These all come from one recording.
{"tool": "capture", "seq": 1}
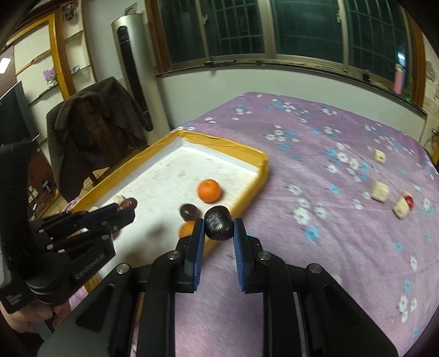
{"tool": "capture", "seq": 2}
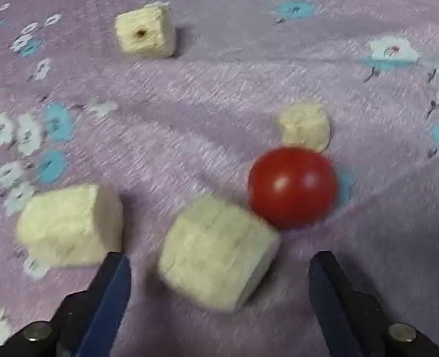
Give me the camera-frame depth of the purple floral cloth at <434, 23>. 165 mm
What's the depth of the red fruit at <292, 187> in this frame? 113 mm
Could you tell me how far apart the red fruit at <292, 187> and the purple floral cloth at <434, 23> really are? 138 mm
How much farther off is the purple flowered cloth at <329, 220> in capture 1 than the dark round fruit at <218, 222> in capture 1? 81 mm
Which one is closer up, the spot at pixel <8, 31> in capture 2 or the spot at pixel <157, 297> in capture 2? the spot at pixel <157, 297> in capture 2
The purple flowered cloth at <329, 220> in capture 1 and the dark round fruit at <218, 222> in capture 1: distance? 173 mm
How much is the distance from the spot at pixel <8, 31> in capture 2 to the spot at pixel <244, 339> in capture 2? 343 mm
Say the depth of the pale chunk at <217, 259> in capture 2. 100 mm
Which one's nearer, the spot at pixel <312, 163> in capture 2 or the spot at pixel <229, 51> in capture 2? the spot at pixel <312, 163> in capture 2
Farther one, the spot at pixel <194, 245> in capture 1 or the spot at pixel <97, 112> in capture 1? the spot at pixel <97, 112> in capture 1
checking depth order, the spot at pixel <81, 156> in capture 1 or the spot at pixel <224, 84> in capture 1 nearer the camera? the spot at pixel <81, 156> in capture 1
